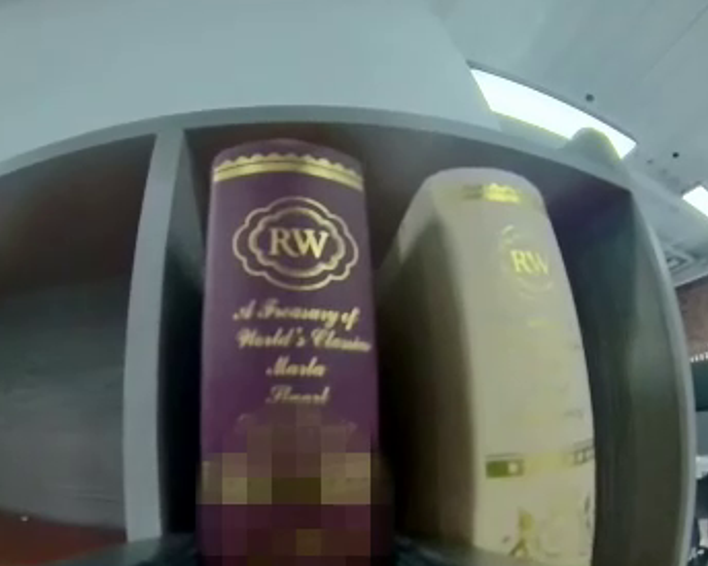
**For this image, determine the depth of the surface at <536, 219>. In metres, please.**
Around 0.100 m

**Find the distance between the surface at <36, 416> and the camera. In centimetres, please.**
Around 15.6 cm

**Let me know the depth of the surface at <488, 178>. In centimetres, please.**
Around 10.2 cm

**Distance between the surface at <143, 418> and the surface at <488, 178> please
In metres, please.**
Around 0.129 m

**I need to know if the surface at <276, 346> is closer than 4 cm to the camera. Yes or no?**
No

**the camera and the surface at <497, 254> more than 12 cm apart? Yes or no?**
No

